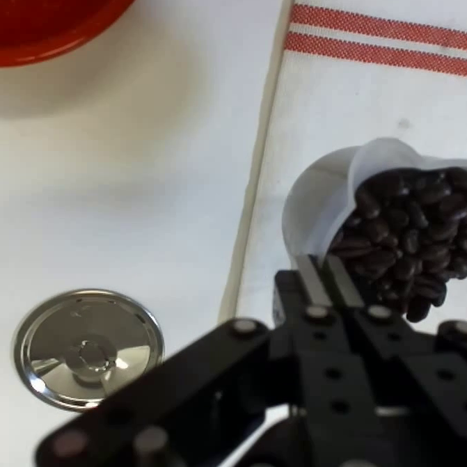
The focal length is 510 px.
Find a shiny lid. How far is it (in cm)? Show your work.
Position in the image: (89, 343)
Opposite edges: (26, 384), (140, 305)
Span in pixels = sqrt((140 - 26)**2 + (384 - 305)**2) = 139 px
Actual span ~ 9.1 cm
Distance = focal length * actual span / span in pixels = 510 * 9.1 / 139 = 33.4 cm
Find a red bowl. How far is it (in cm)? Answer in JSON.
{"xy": [17, 26], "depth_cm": 24.7}
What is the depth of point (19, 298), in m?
0.32
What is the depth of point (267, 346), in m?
0.12
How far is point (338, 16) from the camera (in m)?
0.29
